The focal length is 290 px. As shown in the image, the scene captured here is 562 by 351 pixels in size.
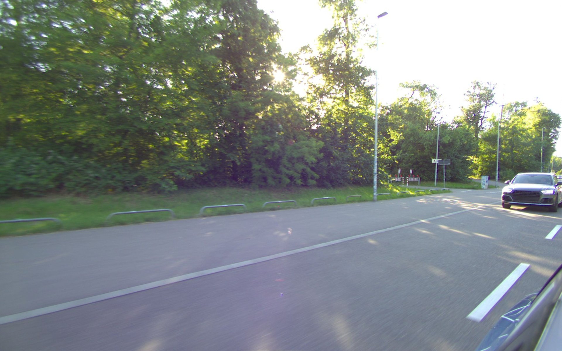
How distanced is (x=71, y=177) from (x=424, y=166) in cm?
3677

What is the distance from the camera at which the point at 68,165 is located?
11.7 m

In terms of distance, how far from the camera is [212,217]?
9610 millimetres

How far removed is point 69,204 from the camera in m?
10.6

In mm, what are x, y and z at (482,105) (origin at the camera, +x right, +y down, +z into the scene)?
(49890, -15589, 70482)

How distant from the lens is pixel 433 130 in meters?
38.4

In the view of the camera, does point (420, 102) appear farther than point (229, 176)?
Yes

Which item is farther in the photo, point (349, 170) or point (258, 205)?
point (349, 170)

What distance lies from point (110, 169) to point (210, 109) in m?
6.33

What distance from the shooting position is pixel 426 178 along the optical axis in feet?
123

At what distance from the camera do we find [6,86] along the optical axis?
40.0 ft

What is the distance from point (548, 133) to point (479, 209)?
66.5 metres

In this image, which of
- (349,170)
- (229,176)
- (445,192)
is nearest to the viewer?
(229,176)

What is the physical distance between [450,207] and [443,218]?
3551mm

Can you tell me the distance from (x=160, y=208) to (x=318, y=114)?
14.0 m

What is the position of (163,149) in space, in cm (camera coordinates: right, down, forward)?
(-523, -98, 1332)

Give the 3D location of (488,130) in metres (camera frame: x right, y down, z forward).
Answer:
(41.04, -7.76, 56.53)

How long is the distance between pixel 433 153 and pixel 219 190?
3049 centimetres

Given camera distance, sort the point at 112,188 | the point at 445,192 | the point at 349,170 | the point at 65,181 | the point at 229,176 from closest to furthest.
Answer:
the point at 65,181 < the point at 112,188 < the point at 229,176 < the point at 349,170 < the point at 445,192

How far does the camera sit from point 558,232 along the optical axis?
758 cm

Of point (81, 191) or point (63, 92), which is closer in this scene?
point (81, 191)

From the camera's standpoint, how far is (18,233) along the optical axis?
22.6ft

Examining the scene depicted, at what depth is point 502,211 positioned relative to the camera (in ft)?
37.7
